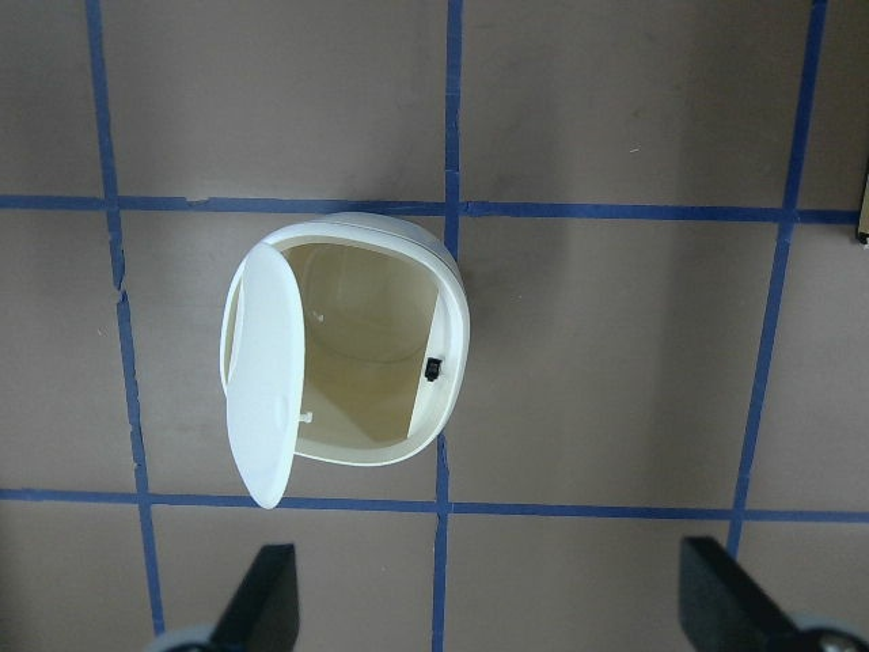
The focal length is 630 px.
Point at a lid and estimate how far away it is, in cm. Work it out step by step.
Pixel: (266, 367)
Edges: (253, 497), (278, 251)
Apparent size = sqrt((278 - 253)^2 + (497 - 251)^2) = 247 px
Real size ≈ 11.2 cm
Depth = focal length * real size / apparent size = 630 * 11.2 / 247 = 28.6 cm
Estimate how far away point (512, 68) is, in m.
0.422
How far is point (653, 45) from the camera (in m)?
0.416
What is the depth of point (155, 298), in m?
0.470
